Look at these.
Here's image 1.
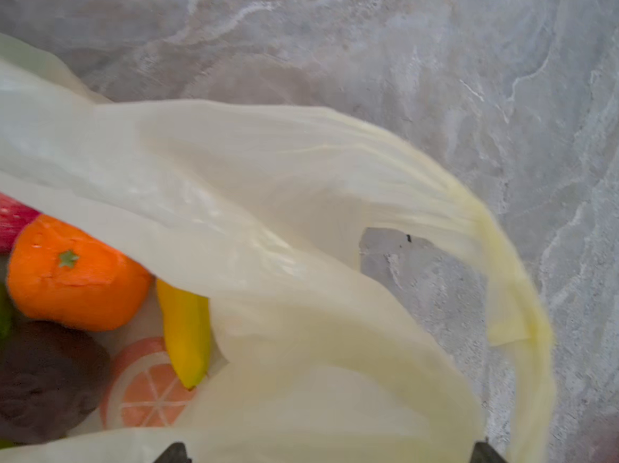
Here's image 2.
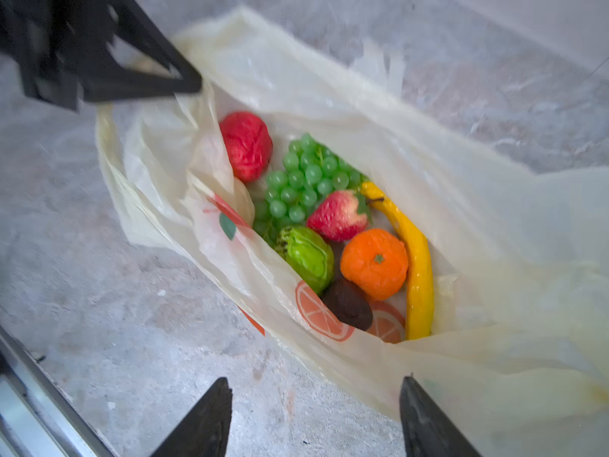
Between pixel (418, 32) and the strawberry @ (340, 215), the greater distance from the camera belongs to pixel (418, 32).
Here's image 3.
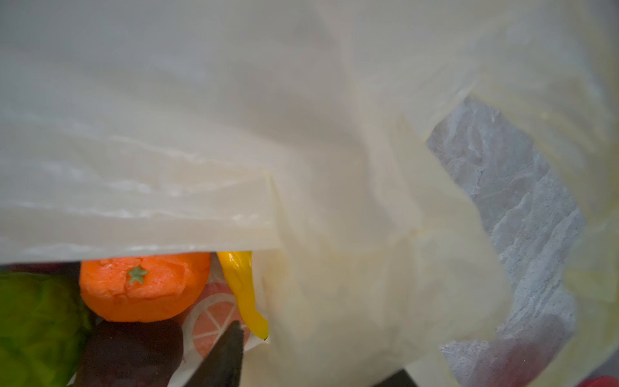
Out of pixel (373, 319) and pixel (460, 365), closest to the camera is pixel (373, 319).
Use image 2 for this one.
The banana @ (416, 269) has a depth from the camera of 266 mm.
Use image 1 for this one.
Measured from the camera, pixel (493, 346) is 260 mm away.
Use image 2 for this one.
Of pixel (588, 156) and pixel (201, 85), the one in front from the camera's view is pixel (201, 85).
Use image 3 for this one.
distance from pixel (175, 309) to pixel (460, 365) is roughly 290 mm
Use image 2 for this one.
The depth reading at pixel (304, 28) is 428 mm.
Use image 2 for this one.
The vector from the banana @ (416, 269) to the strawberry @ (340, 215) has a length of 96 mm.
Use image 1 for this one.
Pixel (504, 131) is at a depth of 307 mm.
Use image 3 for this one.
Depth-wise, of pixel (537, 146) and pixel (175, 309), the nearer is pixel (175, 309).
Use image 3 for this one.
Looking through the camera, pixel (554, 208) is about 262 mm away.
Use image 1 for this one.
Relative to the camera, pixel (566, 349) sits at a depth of 265 mm.
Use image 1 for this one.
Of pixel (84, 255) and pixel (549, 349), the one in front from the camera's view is pixel (84, 255).
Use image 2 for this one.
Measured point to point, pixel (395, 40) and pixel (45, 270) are 556 mm apart.
